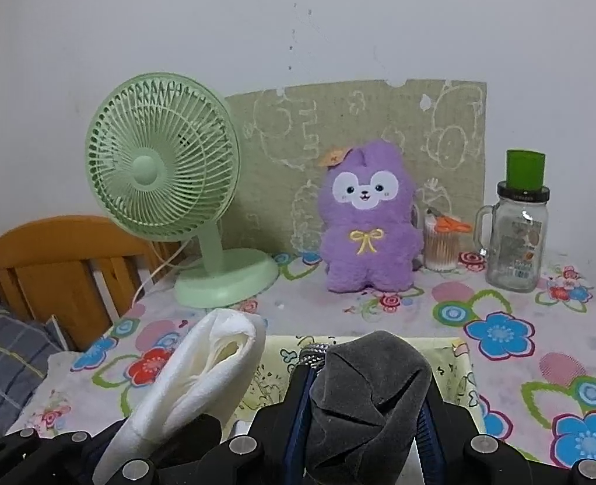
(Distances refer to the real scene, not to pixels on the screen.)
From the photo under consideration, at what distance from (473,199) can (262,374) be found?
448mm

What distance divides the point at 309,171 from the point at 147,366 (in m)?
0.383

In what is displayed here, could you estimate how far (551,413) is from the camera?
225mm

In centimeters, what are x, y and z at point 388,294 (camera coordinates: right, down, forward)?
(12.0, 6.8, 46.1)

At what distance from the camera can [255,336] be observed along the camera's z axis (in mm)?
106

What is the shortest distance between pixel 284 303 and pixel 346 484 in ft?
1.321

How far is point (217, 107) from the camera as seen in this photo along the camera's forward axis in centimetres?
38.2

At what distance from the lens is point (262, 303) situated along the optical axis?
1.607 feet

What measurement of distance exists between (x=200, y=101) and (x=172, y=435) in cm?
35.9

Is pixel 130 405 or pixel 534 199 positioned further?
pixel 534 199

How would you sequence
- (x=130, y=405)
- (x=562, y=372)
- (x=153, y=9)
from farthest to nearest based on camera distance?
1. (x=153, y=9)
2. (x=130, y=405)
3. (x=562, y=372)

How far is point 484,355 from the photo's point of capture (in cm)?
31.5

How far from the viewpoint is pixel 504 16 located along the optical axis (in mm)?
406

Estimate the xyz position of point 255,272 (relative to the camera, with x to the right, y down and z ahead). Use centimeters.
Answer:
(-6.5, 4.4, 53.8)

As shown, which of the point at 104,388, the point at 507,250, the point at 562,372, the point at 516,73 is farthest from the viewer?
the point at 516,73

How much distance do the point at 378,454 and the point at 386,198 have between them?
0.417 m

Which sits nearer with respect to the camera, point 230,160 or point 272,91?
point 230,160

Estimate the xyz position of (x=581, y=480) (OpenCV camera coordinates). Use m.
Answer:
(0.057, 0.049, 0.044)

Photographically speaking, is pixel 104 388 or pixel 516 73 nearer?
pixel 104 388

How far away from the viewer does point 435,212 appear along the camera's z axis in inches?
20.15

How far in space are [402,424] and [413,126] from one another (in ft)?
1.673

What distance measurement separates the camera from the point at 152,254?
0.671 m

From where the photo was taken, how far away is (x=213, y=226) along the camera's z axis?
526 mm
